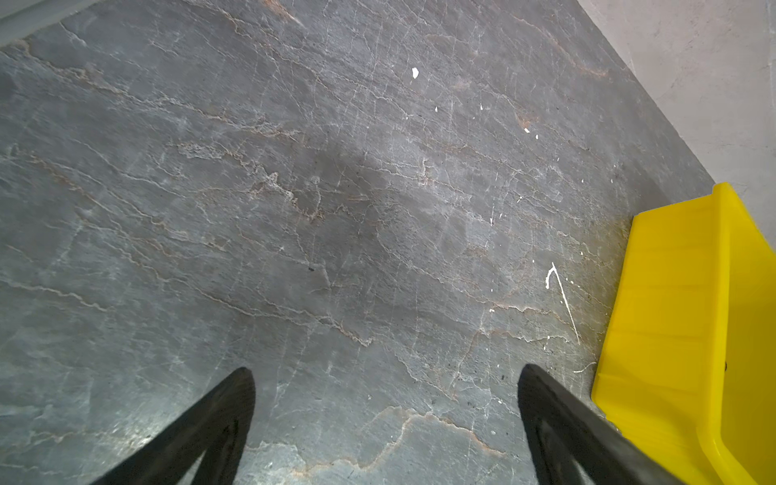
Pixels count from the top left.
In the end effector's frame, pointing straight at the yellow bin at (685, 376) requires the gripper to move down.
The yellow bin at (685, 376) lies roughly 0.228 m from the fingertips.
